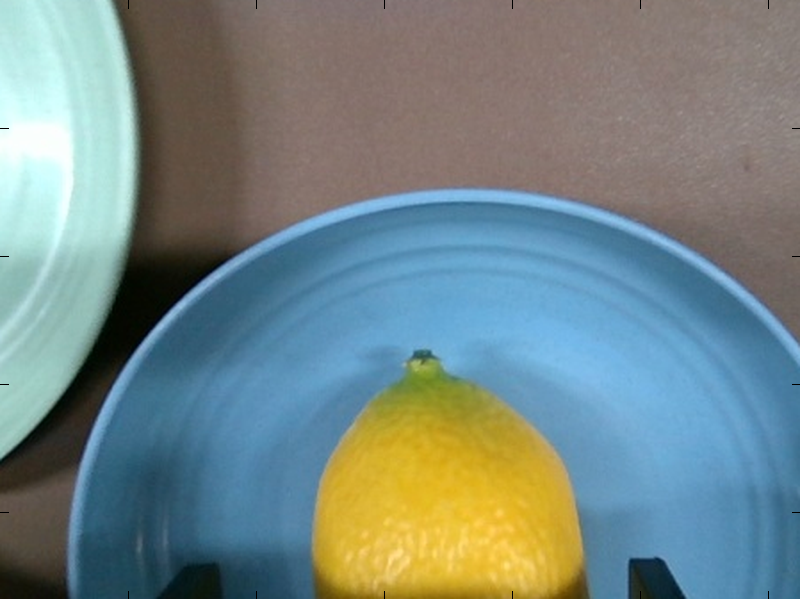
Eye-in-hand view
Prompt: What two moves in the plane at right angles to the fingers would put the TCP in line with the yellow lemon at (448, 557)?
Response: 0.2 inches right; 0.8 inches up

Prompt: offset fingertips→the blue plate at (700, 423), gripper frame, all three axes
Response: 2.7 inches right; 1.2 inches up; 0.6 inches forward

